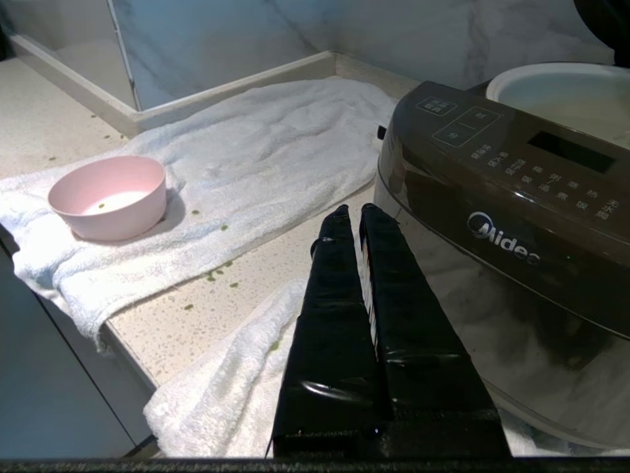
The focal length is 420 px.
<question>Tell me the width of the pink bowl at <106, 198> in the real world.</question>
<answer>About 4.7 in.</answer>
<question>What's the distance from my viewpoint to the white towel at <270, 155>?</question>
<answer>About 23.1 in.</answer>
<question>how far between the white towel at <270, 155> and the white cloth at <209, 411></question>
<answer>About 14.7 in.</answer>
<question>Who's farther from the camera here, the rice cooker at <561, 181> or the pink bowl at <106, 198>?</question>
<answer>The pink bowl.</answer>
